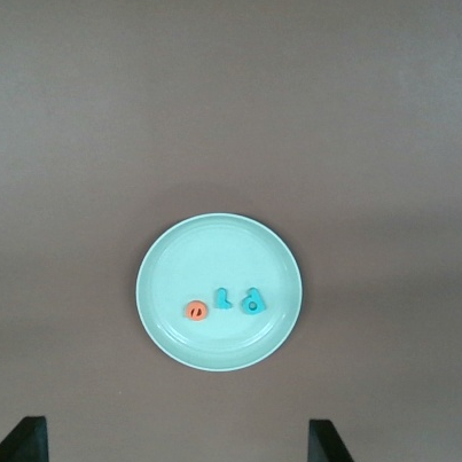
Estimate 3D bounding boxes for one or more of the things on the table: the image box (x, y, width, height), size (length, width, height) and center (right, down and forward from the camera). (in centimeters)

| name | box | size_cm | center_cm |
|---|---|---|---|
| light green plate | [136, 213, 167, 158] | [19.4, 19.4, 1.7] | [-1.5, 7.8, 54.3] |

